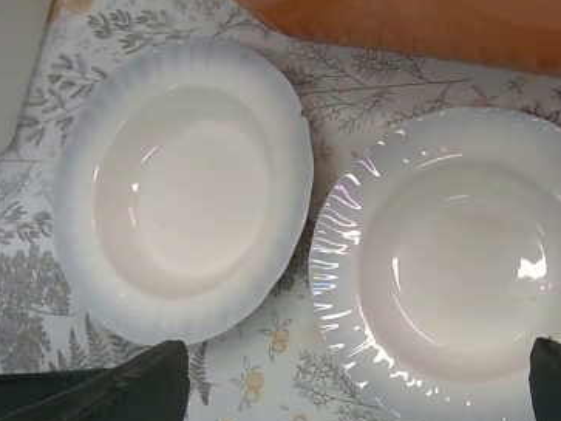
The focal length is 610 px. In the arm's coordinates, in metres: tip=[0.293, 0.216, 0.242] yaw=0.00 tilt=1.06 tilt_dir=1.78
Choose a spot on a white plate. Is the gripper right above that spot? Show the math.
White plate: at (475, 239)
Spot straight below the gripper: (491, 363)
Gap right in the picture ≈ -0.008 m
Gap up in the picture ≈ 0.073 m
Picture right, in the arm's axes = (cos(yaw), sin(yaw)) = (cos(0.00), sin(0.00)) = (1.000, 0.000)
Picture up, in the arm's axes = (-sin(yaw), cos(yaw)) = (0.000, 1.000)
Move = gap right · picture right + gap up · picture up = -0.008 · (1.000, 0.000) + 0.073 · (0.000, 1.000) = (-0.008, 0.073) m
New position = tip + move = (0.293, 0.216) + (-0.008, 0.073) = (0.285, 0.289) m
Length of the move = √((-0.008)² + 0.073²) = 0.073 m
Lined up (within 0.02 m)? 0.073 ≥ 0.02, so no
